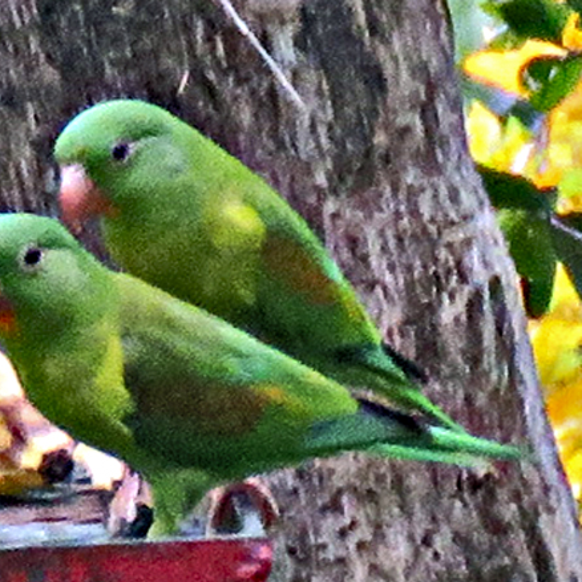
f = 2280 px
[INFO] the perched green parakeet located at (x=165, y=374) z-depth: 632 millimeters
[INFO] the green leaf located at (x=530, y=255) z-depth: 1003 millimeters
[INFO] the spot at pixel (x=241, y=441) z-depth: 631 millimeters
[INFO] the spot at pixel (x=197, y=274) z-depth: 681 millimeters
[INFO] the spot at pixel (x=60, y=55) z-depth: 870 millimeters
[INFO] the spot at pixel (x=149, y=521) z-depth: 644 millimeters
